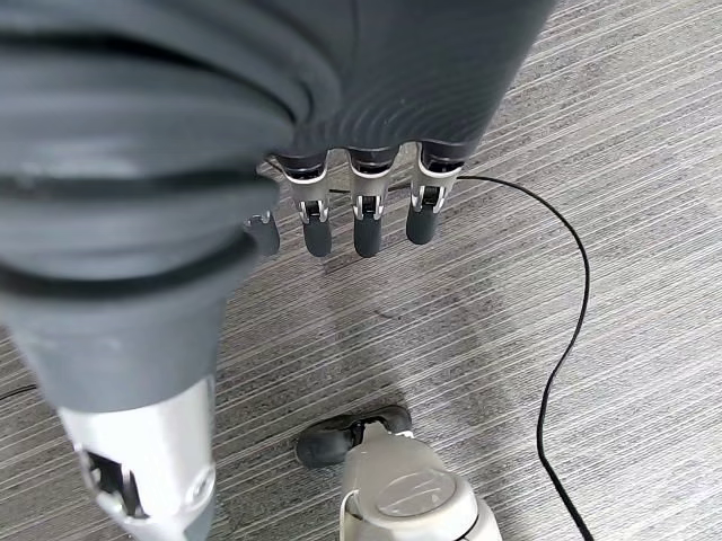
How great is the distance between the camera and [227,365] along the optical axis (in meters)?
0.579

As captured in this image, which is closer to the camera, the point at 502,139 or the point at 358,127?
the point at 358,127

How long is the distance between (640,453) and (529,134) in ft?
1.672

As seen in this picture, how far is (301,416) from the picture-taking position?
22.17 inches

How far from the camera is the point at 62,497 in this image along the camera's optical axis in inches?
22.61

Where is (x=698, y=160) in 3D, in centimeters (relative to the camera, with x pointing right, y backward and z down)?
(55.0, -54.2, -19.8)

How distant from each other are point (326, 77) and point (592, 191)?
644 millimetres

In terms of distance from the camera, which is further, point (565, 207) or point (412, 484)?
point (565, 207)

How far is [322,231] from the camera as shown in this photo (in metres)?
0.170

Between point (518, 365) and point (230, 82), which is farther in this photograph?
point (518, 365)

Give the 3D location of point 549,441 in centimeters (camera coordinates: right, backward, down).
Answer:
(30.8, -53.2, 22.9)

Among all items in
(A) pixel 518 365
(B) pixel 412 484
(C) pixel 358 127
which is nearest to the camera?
(C) pixel 358 127

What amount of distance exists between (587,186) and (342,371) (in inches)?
18.88

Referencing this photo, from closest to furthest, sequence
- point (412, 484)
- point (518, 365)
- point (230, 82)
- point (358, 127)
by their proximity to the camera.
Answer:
point (230, 82), point (358, 127), point (412, 484), point (518, 365)

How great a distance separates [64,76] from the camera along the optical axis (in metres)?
0.034

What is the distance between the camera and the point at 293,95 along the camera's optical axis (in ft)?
0.171

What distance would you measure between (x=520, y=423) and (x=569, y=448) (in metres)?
0.076

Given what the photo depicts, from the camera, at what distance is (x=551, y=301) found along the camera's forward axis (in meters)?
0.547

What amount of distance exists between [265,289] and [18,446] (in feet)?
1.609

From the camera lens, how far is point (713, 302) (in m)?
0.523

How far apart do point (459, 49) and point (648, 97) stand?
732 millimetres

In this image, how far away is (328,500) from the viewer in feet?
1.804

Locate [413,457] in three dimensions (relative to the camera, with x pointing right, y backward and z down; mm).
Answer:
(62, -318, 151)
